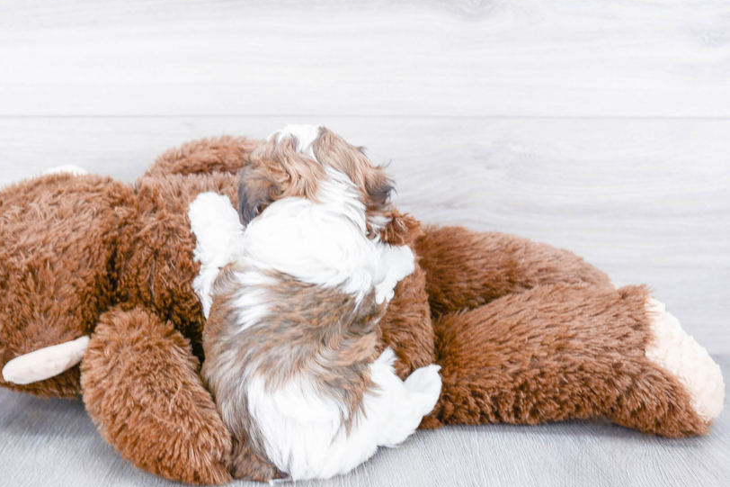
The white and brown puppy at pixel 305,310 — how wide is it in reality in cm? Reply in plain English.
To fit around the white and brown puppy at pixel 305,310, the fingers should spread 12.7cm.
